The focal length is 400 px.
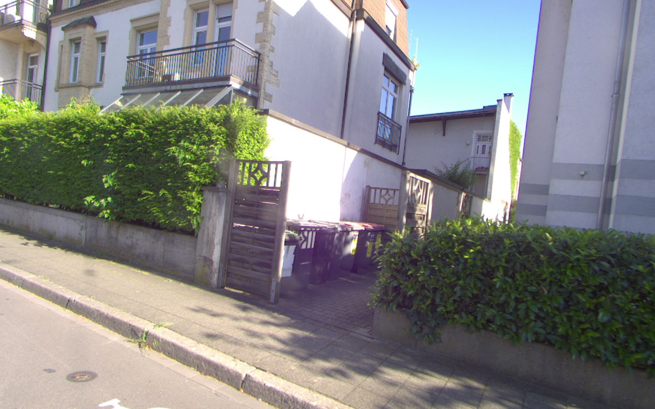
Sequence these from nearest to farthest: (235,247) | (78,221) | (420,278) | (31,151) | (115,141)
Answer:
(420,278)
(235,247)
(115,141)
(78,221)
(31,151)

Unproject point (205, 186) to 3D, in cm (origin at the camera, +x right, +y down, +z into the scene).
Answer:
(-183, -26, 590)

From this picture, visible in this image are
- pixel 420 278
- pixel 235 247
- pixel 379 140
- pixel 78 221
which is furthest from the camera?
pixel 379 140

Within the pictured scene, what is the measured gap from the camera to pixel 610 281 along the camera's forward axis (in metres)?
3.29

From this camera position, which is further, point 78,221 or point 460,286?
point 78,221

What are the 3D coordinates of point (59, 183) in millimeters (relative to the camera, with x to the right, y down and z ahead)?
(-5367, -409, 7842)

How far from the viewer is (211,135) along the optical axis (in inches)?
228

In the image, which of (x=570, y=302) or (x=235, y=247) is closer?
(x=570, y=302)

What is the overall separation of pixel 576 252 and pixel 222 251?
14.1 ft

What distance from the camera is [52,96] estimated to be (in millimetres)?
18556

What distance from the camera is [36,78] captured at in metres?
19.4

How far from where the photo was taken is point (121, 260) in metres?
6.83

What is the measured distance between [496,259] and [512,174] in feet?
112

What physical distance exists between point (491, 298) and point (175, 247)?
4632 mm

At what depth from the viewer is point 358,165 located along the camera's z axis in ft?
30.5

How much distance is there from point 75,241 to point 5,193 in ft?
11.5

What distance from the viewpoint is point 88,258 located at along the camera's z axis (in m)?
6.88

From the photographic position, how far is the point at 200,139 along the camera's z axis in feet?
19.0

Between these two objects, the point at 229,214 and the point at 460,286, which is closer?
the point at 460,286

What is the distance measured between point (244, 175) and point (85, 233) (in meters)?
3.97

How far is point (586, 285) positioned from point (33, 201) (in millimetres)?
9947

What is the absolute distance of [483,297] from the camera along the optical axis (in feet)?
12.7

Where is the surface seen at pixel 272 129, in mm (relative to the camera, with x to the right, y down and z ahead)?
(-912, -1173, 6525)
